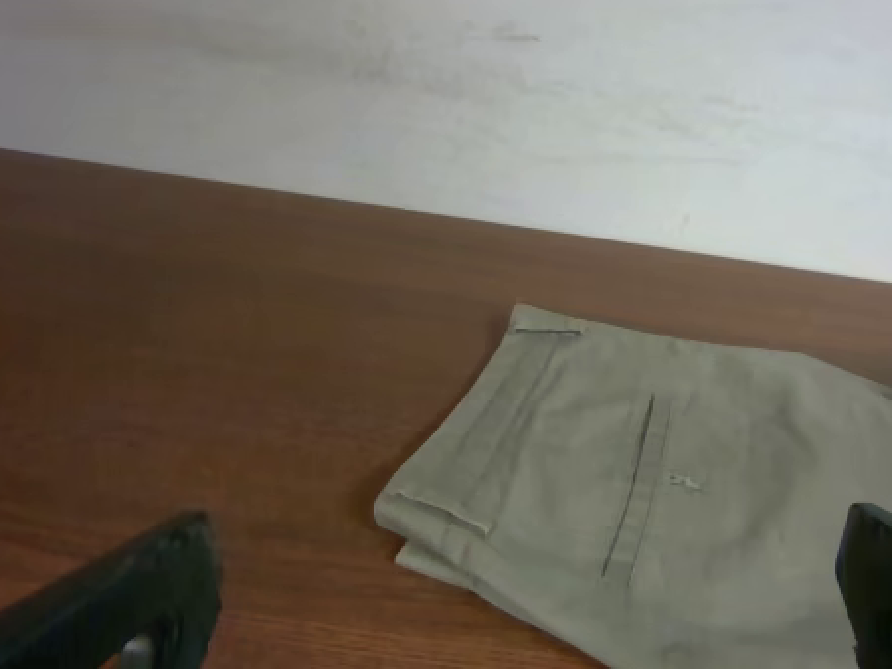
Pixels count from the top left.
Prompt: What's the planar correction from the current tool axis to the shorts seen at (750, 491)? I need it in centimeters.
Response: It's 12.0 centimeters to the right and 17.4 centimeters down in the gripper's frame.

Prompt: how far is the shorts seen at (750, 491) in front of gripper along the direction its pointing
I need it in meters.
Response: 0.208 meters or so.

